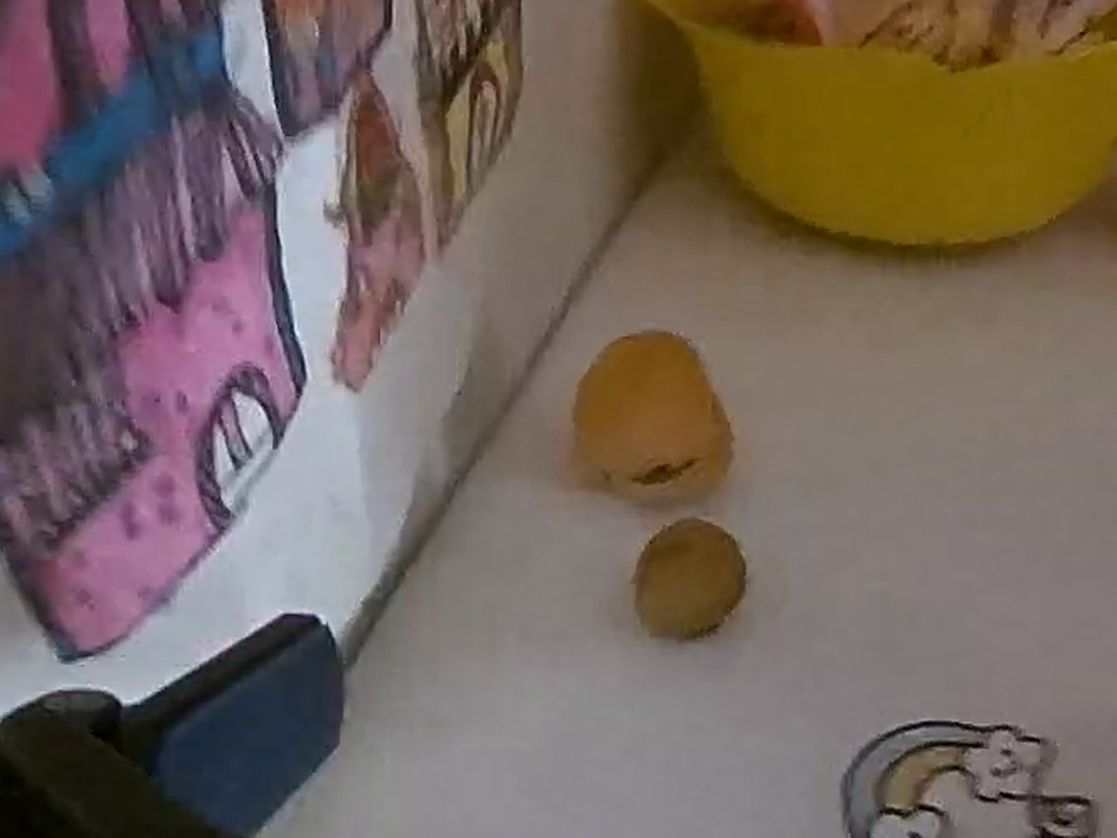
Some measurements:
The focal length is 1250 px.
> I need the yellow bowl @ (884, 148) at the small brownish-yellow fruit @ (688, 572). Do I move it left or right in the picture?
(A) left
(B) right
(A)
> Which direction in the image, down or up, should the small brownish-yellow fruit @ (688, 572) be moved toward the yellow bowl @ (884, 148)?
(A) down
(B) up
(B)
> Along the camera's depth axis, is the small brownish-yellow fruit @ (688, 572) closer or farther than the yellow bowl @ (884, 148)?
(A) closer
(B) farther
(A)
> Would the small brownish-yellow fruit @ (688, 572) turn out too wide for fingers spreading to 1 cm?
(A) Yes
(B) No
(A)
